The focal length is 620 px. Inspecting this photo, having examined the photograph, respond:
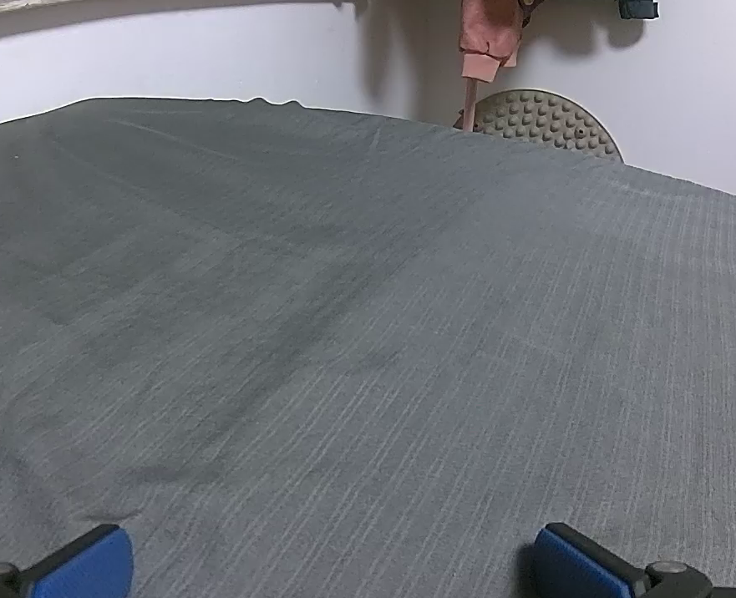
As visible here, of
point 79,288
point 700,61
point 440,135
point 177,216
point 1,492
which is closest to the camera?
point 1,492

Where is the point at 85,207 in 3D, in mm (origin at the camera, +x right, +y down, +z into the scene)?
(-177, -63, 371)

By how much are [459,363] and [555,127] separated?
1380 millimetres

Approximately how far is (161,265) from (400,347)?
0.436ft

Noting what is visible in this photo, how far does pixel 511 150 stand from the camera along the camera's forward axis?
489mm

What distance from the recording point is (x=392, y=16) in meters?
1.359

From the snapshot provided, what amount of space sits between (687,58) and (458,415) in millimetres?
1446

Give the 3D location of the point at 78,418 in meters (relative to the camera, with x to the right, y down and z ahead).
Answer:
(-0.099, 0.039, 0.196)

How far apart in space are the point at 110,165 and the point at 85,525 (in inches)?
13.76

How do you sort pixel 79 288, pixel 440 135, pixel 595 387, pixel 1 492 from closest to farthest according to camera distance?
pixel 1 492 → pixel 595 387 → pixel 79 288 → pixel 440 135

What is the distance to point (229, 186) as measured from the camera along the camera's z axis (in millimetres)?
396

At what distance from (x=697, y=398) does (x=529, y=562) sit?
11.5cm

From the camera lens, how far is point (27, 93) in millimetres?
668

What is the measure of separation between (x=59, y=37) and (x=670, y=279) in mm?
736

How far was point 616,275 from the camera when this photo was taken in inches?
12.14

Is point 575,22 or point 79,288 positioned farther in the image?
point 575,22

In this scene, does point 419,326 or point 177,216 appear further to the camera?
point 177,216

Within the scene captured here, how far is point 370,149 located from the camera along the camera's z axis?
47.1 cm

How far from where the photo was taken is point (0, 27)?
1.978 ft

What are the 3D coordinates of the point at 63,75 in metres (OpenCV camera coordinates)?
(-0.380, -0.301, 0.710)

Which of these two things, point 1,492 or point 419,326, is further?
point 419,326

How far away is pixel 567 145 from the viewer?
1.483 meters

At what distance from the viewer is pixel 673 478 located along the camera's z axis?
18.2 centimetres
